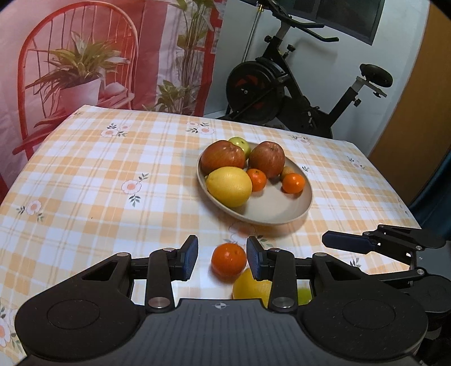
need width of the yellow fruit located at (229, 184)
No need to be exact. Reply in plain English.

The real width of the yellow fruit located at (229, 184) is roughly 6 cm.

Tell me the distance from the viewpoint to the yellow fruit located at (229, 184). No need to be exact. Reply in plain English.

The camera sees the yellow fruit located at (229, 184) at a depth of 27 cm.

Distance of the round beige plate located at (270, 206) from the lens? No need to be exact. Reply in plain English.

In camera coordinates, the round beige plate located at (270, 206) has a depth of 32 cm.

